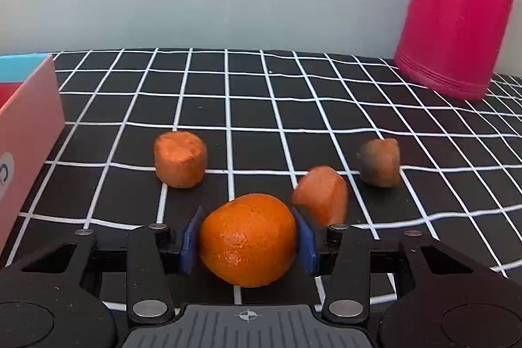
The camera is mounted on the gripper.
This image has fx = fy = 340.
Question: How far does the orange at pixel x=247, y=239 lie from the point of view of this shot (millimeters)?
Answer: 114

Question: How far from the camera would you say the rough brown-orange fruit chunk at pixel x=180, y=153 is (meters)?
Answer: 0.182

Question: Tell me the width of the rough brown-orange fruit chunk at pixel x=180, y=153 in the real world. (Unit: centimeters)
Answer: 3.0

